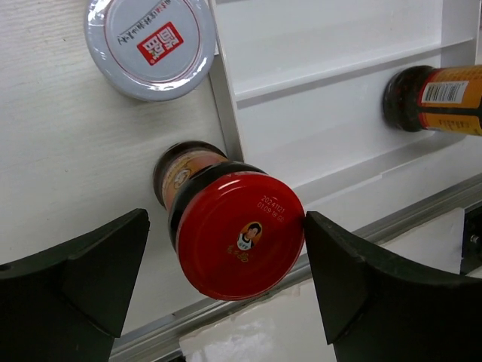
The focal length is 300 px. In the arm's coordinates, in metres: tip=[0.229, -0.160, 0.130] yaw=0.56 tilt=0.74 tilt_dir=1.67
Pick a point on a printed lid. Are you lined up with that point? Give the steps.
Printed lid: pixel (151, 47)
Where the gripper would land if lowered straight down: (224, 217)
Gap right in the image ≈ -0.028 m
Gap up in the image ≈ 0.081 m
Image right, in the arm's axes = (cos(yaw), sin(yaw)) = (cos(0.56), sin(0.56)) = (0.847, 0.531)
Image up, in the arm's axes = (-sin(yaw), cos(yaw)) = (-0.531, 0.847)
Move = gap right × image right + gap up × image up = -0.028 × (0.847, 0.531) + 0.081 × (-0.531, 0.847) = (-0.067, 0.054) m
New position = tip + move = (0.229, -0.160) + (-0.067, 0.054) = (0.162, -0.106) m
Distance to move = √((-0.067)² + 0.054²) = 0.086 m
Lined up (within 0.02 m)? 0.086 ≥ 0.02, so no
